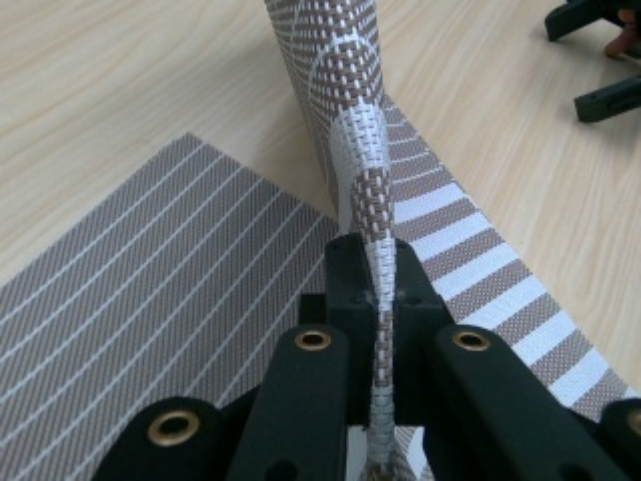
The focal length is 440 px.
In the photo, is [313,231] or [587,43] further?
[587,43]

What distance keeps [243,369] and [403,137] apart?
170mm

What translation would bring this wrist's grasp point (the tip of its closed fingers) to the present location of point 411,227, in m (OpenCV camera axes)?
(0.039, -0.015, 0.124)

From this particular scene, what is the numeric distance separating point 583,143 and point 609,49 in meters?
0.124

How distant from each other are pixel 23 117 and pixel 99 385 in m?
0.154

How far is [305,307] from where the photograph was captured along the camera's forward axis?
9.2cm

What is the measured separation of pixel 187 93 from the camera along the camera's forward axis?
0.855 feet

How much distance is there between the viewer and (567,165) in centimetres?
28.5

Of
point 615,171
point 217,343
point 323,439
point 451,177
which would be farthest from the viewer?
point 615,171

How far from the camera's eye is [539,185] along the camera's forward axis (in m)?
0.271

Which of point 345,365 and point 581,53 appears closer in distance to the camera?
point 345,365

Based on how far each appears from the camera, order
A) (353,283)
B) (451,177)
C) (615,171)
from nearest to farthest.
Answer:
(353,283) < (451,177) < (615,171)

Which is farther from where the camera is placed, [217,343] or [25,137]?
[25,137]

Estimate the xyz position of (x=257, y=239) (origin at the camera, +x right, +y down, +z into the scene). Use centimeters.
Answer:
(-3.1, 0.0, 21.6)

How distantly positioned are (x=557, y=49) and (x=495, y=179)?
17.4cm

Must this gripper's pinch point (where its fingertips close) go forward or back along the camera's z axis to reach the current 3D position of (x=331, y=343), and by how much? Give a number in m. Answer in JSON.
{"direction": "back", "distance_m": 0.042}

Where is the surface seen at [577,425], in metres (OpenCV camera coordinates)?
(0.032, 0.023, 0.053)

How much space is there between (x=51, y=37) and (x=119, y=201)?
0.437 feet

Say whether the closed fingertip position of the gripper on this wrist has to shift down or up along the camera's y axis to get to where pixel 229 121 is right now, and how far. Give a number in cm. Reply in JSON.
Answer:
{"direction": "up", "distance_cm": 7.7}

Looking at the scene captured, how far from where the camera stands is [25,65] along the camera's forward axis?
25.1 centimetres

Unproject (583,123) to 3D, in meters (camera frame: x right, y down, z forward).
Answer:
(0.191, -0.085, 0.311)

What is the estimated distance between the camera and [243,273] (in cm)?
20.6

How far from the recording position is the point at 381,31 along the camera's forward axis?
0.327 m

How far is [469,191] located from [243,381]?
0.554 ft

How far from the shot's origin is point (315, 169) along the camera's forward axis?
24.6 cm

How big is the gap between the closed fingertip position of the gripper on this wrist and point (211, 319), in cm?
10.2

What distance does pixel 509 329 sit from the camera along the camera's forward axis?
0.214 metres
